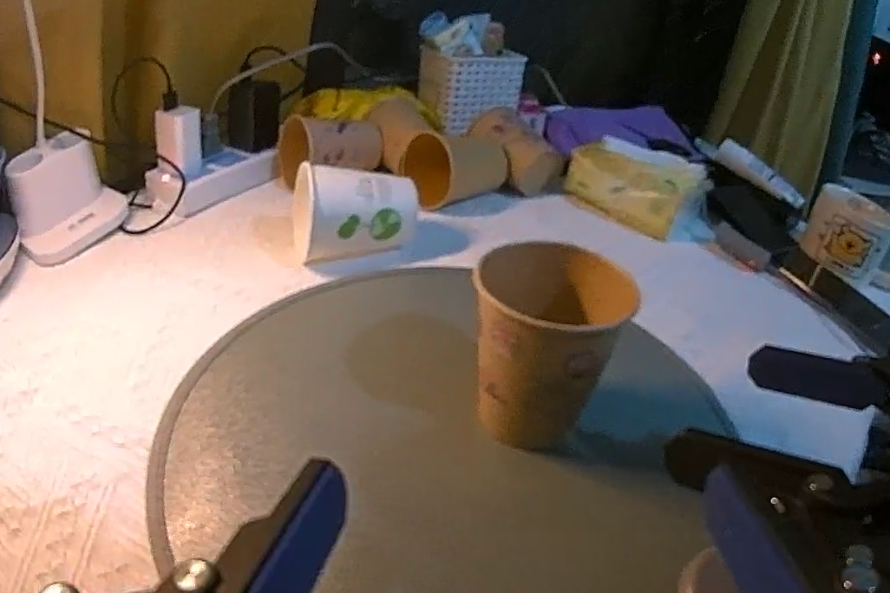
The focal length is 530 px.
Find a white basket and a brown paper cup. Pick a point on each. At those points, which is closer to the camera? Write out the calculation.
White basket: at (460, 87), depth ~ 54.2 cm
Brown paper cup: at (556, 307), depth ~ 27.5 cm
Compare the depths: 27.5 < 54.2
Closer: brown paper cup
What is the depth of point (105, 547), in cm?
16.3
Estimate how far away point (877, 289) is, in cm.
51.1
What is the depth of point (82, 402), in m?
0.217
